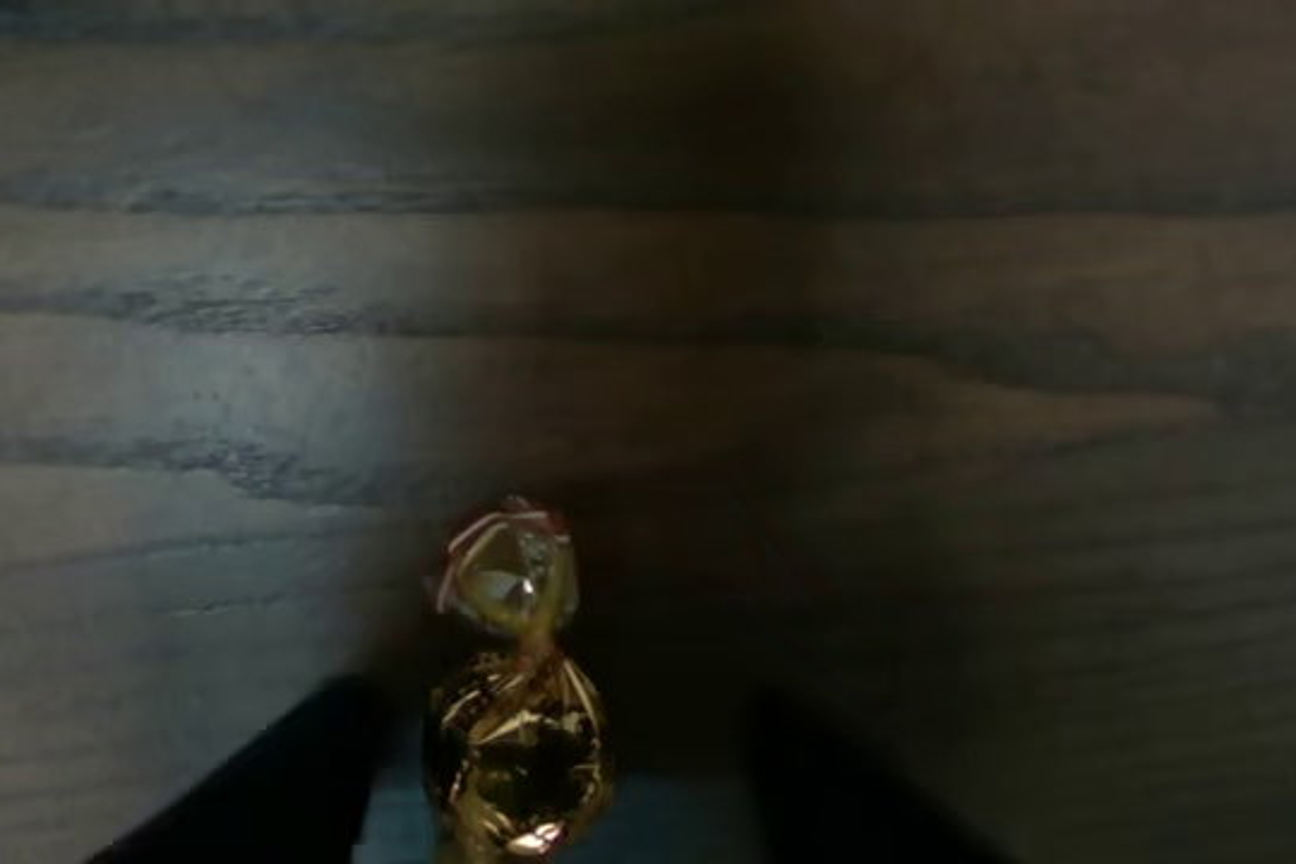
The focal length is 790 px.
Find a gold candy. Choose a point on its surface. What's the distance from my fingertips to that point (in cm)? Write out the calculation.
Where the fingertips would meet: pixel (571, 681), depth ~ 9.9 cm
Gold candy: pixel (517, 718), depth ~ 8.6 cm
Forward = object depth - fingertip depth = 8.6 - 9.9 = -1.3 cm
Right of the fingertips ~ -0.6 cm
Down from the fingertips ~ 0.0 cm
Distance = sqrt(forward**2 + right**2 + down**2) = sqrt((-1.3)**2 + (-0.6)**2 + 0.0**2) = 1.4 cm
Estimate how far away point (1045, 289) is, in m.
0.09
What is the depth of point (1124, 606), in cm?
10.0
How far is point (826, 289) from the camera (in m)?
0.09
